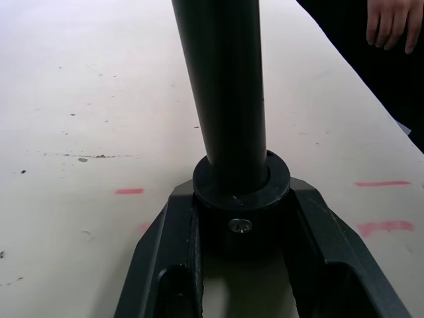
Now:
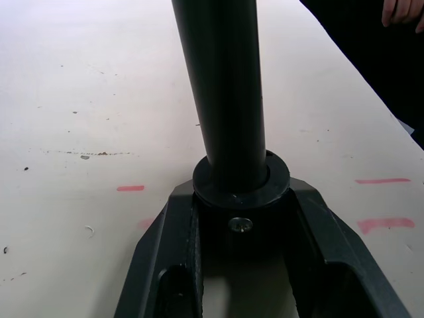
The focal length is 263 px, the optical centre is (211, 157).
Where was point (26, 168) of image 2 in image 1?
[23, 171]
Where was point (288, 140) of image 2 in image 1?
[288, 142]
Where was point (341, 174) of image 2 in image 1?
[341, 177]
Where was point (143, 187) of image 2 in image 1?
[142, 190]
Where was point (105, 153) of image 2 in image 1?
[103, 156]
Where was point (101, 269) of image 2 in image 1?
[98, 274]
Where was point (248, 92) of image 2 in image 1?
[249, 94]
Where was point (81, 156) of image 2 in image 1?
[78, 159]
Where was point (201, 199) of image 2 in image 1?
on the gripper
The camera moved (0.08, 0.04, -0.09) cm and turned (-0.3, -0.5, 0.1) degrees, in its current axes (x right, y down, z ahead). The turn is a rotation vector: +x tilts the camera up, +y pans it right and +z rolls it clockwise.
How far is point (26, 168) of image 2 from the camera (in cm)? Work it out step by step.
Match in image 1: (23, 171)
Lens distortion: small
With the camera's turn undone = (23, 171) rotated by (0.3, 0.5, -0.1) degrees = (27, 170)
Disparity in y = 170 - 168 = 2 px, too small to triangulate
Depth: about 12.3 cm
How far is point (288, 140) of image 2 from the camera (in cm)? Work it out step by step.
Match in image 1: (288, 142)
Lens distortion: small
With the camera's turn undone = (288, 142) rotated by (0.3, 0.5, -0.1) degrees = (290, 140)
Disparity in x = 290 - 288 = 2 px, too small to triangulate
Depth: about 13.1 cm
